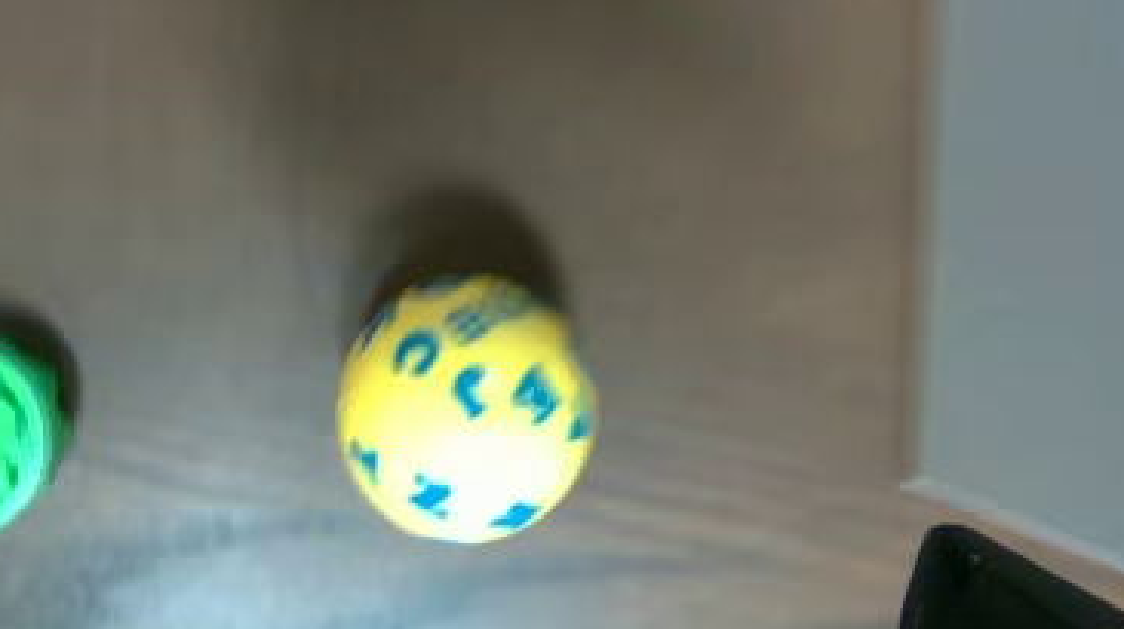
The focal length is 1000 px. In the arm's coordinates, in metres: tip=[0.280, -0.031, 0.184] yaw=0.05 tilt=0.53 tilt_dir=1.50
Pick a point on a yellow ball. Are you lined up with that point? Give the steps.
Yellow ball: pixel (465, 391)
Where the gripper would land: (367, 411)
Gap right in the image ≈ 0.022 m
Gap up in the image ≈ 0.006 m
Image right, in the arm's axes = (cos(yaw), sin(yaw)) = (cos(0.05), sin(0.05)) = (0.999, 0.050)
Image up, in the arm's axes = (-sin(yaw), cos(yaw)) = (-0.050, 0.999)
Move = gap right × image right + gap up × image up = 0.022 × (0.999, 0.050) + 0.006 × (-0.050, 0.999) = (0.022, 0.007) m
Goal = tip + move = (0.280, -0.031) + (0.022, 0.007) = (0.302, -0.024) m
Length of the move = √(0.022² + 0.007²) = 0.023 m
Lined up (within 0.02 m)? 0.023 ≥ 0.02, so no
